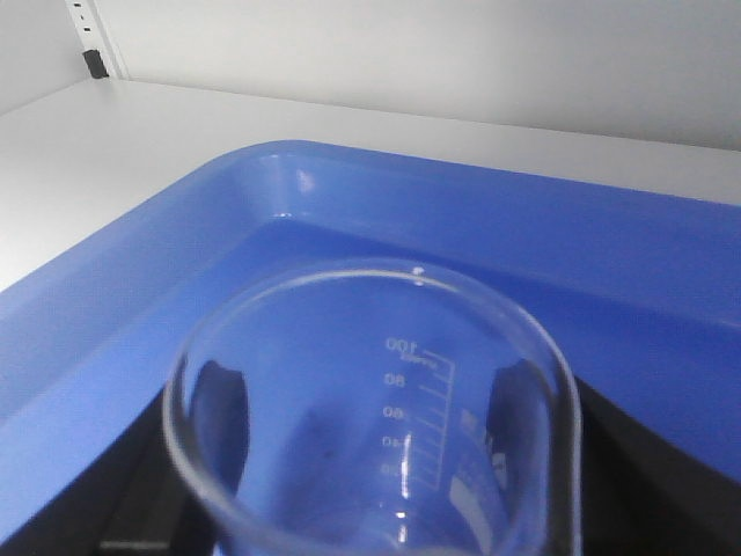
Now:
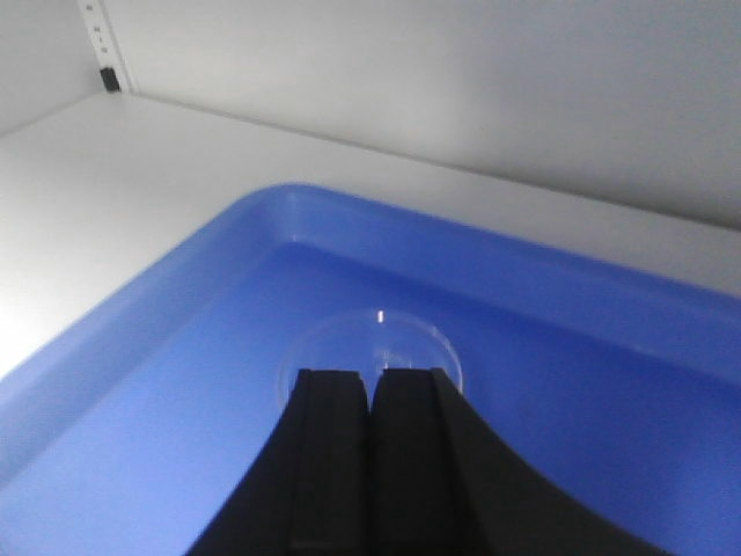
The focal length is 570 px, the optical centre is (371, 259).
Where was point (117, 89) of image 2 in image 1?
[104, 75]
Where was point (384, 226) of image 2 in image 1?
[398, 185]
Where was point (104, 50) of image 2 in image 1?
[87, 30]
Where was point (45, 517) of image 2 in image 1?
out of view
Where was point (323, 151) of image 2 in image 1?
[330, 118]
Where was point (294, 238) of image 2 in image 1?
[283, 213]
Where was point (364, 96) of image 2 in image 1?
[377, 45]
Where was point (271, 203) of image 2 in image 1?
[249, 166]
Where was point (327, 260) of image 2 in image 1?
[324, 238]
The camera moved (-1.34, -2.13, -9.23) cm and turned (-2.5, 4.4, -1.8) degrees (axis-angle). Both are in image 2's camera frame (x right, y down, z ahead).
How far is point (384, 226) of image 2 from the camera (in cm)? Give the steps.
Match in image 1: (398, 185)
Lens distortion: small
Corrected for the turn = (398, 185) rotated by (2.5, -4.4, 1.8) degrees = (357, 160)
Disparity in y = 160 - 226 = -66 px
Pixels from centre = 160 - 259 = -99 px
Depth = (focal length * move down - pixels from centre * move ahead) / disparity = (570 * (-2.13) - (-99) * (-9.23)) / (-66) = (-1214.1 - 913.77) / (-66) = -2127.87 / (-66) = 32.2 cm
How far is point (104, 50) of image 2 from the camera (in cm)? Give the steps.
Match in image 1: (87, 30)
Lens distortion: small
Corrected for the turn = (87, 30) rotated by (2.5, -4.4, 1.8) degrees = (32, -20)
Disparity in x = 32 - 104 = -72 px
Pixels from centre = 32 - 371 = -339 px
Depth = (focal length * move right - pixels from centre * move ahead) / disparity = (570 * (-1.34) - (-339) * (-9.23)) / (-72) = (-763.8 - 3128.97) / (-72) = -3892.77 / (-72) = 54.1 cm
